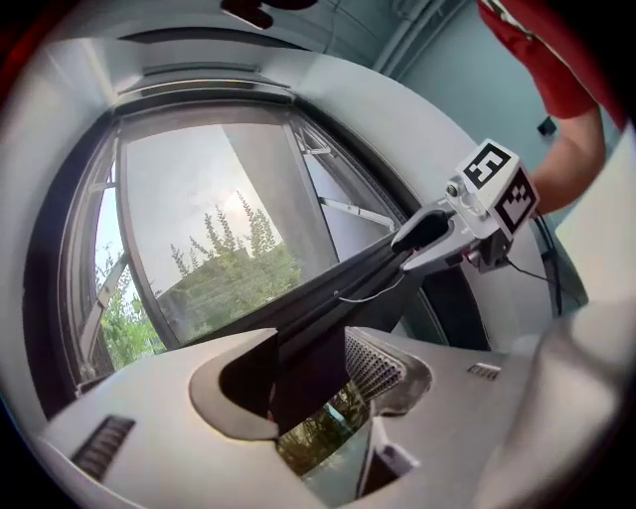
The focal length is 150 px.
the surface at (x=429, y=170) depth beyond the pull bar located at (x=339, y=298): 14 centimetres
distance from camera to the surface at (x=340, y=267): 19 centimetres
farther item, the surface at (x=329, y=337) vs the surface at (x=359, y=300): The surface at (x=359, y=300)
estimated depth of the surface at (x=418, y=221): 20 centimetres
